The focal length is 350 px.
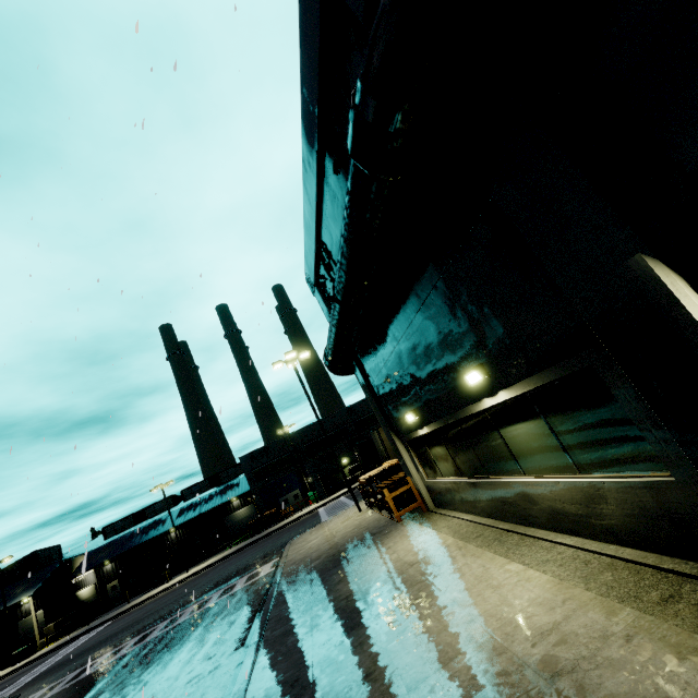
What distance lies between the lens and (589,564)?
514cm

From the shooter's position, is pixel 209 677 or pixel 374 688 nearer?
pixel 374 688

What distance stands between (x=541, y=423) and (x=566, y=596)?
237 centimetres

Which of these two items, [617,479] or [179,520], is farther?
[179,520]

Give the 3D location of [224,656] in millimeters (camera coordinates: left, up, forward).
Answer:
(3321, -8165, 9281)

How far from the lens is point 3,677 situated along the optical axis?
29.9m

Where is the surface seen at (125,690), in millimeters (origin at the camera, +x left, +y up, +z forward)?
(6725, -10310, 10523)

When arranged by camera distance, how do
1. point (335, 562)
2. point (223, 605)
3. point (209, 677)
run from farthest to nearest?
point (223, 605)
point (335, 562)
point (209, 677)

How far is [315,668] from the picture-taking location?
19.1 feet

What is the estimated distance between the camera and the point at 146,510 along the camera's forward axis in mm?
55469

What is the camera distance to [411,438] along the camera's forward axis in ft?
39.9

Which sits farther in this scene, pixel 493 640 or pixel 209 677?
pixel 209 677

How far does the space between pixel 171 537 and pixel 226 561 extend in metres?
25.8

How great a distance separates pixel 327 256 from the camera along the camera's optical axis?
41.0ft

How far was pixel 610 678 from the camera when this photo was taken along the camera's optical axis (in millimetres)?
3145

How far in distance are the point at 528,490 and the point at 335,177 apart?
8.57m

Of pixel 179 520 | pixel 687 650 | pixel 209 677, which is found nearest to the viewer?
pixel 687 650

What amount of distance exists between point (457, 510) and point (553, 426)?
20.5 ft

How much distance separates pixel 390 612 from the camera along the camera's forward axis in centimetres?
640

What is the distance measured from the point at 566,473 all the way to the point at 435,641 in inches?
127

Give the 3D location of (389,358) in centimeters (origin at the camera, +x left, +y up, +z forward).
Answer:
(-127, -29, 1082)

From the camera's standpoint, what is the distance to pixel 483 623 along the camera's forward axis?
4781 mm

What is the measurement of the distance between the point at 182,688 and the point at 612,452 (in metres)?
11.0
